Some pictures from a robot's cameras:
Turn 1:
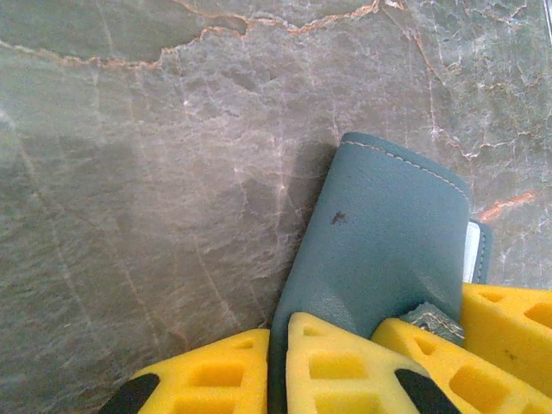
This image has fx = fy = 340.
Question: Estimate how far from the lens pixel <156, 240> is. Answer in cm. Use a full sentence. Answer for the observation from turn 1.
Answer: The estimated depth of pixel <156, 240> from the camera is 8.0 cm.

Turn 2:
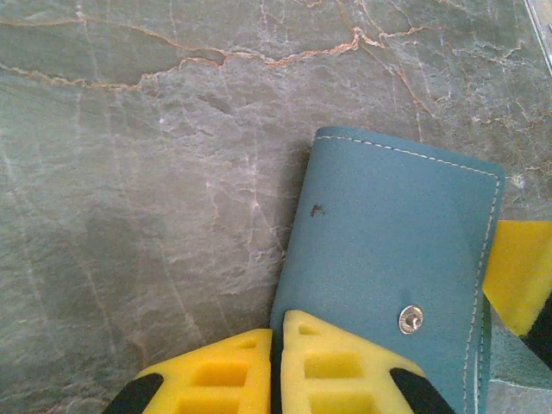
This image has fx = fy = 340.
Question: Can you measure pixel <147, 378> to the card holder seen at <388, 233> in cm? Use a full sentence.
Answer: The distance from pixel <147, 378> to the card holder seen at <388, 233> is 7.2 cm.

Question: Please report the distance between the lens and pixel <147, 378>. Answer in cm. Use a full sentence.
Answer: The distance from the camera to pixel <147, 378> is 6.6 cm.

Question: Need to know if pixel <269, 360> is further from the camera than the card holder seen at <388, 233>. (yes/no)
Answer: no

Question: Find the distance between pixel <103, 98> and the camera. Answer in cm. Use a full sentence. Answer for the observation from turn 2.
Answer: The distance between the lens and pixel <103, 98> is 8.4 cm.

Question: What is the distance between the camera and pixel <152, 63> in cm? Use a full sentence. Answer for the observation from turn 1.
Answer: Looking through the camera, pixel <152, 63> is about 7.8 cm away.

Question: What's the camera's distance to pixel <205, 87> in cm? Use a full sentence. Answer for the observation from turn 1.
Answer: The distance between the lens and pixel <205, 87> is 8.4 cm.

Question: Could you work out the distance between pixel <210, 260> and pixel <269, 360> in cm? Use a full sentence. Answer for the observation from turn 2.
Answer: The 3D distance between pixel <210, 260> and pixel <269, 360> comes to 3.1 cm.

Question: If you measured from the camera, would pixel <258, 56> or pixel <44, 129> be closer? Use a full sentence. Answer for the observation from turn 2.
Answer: Of pixel <258, 56> and pixel <44, 129>, the camera is closer to pixel <44, 129>.

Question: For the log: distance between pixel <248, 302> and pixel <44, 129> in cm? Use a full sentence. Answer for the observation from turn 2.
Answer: The segment joining pixel <248, 302> and pixel <44, 129> has a length of 6.7 cm.

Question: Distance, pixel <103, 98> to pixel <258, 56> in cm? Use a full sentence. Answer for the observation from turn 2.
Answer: The straight-line distance between pixel <103, 98> and pixel <258, 56> is 4.7 cm.

